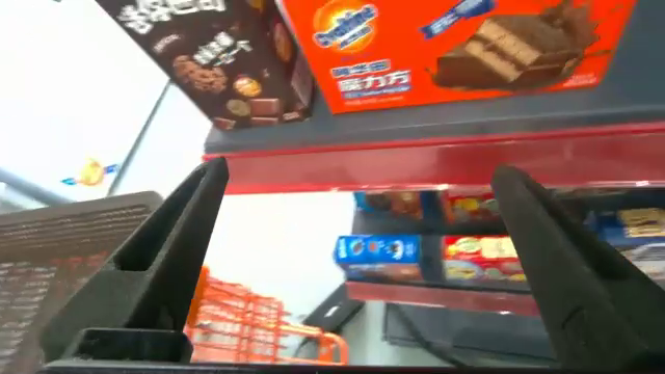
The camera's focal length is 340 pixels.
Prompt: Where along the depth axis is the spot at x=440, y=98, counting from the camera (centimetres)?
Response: Roughly 24.3 cm.

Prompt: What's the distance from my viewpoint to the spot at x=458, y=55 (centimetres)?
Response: Roughly 21.1 cm.

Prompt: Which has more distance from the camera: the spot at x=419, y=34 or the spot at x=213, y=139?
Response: The spot at x=213, y=139.

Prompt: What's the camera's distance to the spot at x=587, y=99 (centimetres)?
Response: Roughly 20.7 cm.

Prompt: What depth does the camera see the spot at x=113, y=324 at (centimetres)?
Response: Roughly 6.8 cm.

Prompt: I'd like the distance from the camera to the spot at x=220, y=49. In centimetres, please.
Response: Roughly 23.4 cm.

